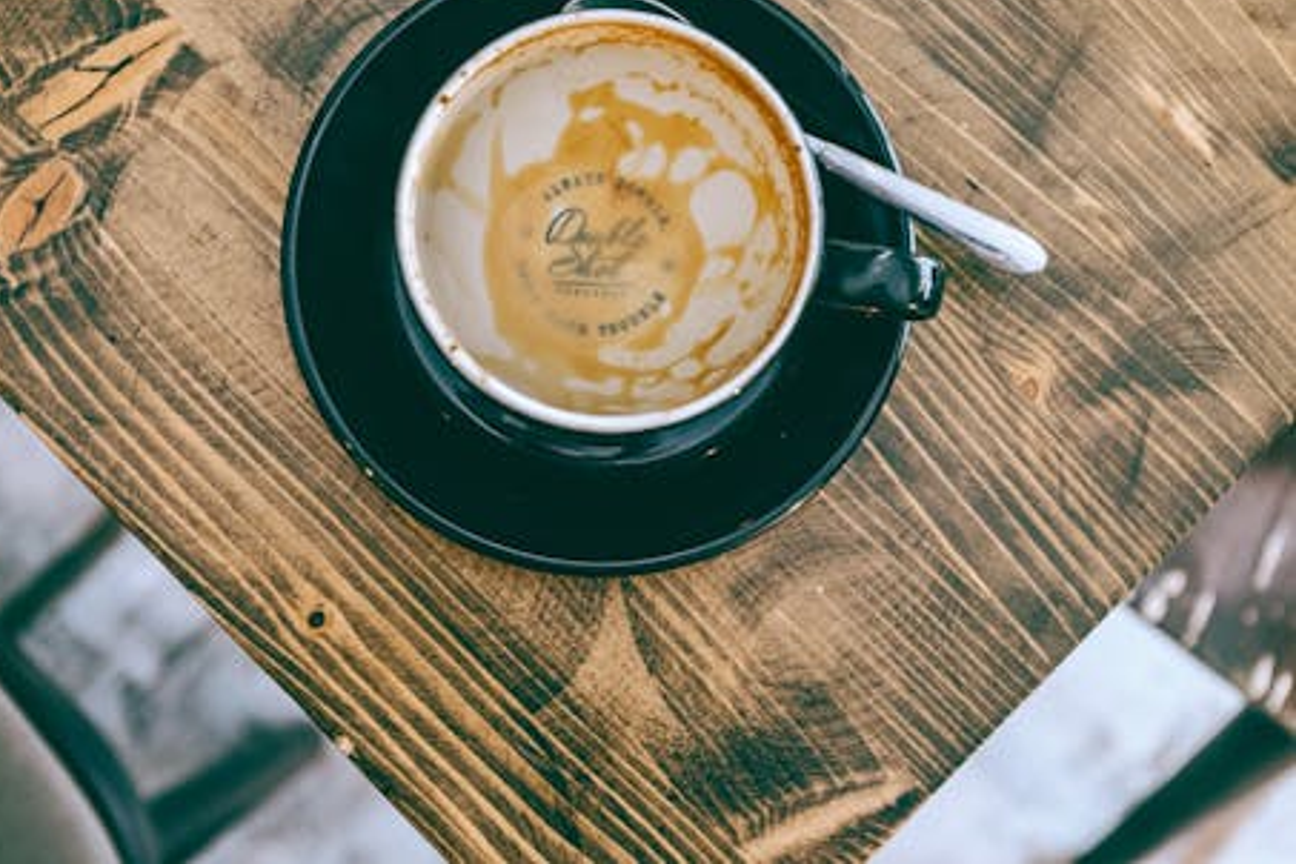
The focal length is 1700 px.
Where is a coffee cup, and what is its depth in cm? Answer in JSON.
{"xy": [619, 233], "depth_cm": 39.6}
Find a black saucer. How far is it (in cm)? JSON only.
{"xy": [450, 439], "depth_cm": 39.9}
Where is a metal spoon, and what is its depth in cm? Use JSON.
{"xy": [876, 178], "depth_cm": 39.3}
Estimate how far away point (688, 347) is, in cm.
39.5
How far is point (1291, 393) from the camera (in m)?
0.453
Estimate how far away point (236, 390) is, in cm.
43.4
